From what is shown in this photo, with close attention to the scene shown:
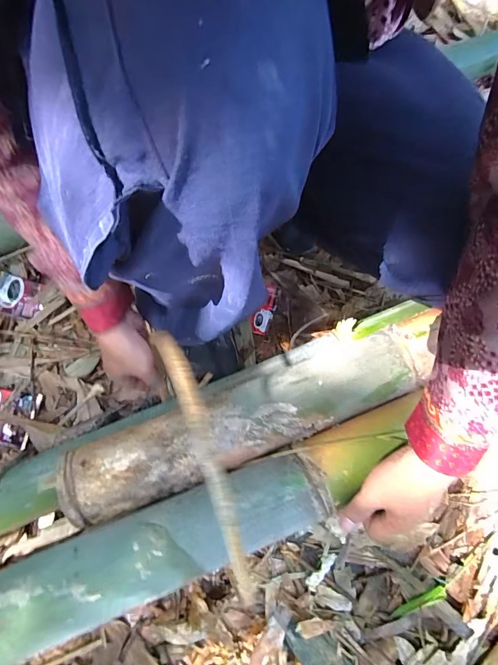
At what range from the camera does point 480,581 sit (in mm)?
514

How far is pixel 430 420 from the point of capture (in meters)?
0.330

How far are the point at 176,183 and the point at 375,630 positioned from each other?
643 millimetres

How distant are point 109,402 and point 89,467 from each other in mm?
202

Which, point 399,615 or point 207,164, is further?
point 399,615

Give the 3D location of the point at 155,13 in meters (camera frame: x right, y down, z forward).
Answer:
(-0.035, -0.121, 0.155)

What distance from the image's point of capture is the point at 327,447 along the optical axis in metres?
0.422

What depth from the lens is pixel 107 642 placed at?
514 mm

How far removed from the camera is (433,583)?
515 millimetres

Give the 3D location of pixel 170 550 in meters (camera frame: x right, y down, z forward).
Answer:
(-0.081, 0.227, 0.376)

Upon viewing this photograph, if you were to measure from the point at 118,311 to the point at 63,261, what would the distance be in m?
0.081

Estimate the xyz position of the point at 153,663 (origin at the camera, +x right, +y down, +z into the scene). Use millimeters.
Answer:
(-134, 467, 500)

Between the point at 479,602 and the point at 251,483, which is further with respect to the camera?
the point at 479,602

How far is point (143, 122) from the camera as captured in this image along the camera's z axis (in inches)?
6.66

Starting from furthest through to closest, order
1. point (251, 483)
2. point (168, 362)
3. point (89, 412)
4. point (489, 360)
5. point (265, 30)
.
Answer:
point (89, 412) → point (251, 483) → point (168, 362) → point (489, 360) → point (265, 30)

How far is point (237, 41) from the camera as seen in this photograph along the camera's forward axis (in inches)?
6.19

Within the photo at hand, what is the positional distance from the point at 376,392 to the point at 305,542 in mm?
284

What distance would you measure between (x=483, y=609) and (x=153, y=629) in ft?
1.592

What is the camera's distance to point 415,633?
496 mm

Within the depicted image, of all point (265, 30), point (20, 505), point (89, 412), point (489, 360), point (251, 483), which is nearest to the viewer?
point (265, 30)

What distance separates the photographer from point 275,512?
39.1 centimetres

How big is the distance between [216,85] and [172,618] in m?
0.635

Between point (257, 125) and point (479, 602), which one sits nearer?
point (257, 125)
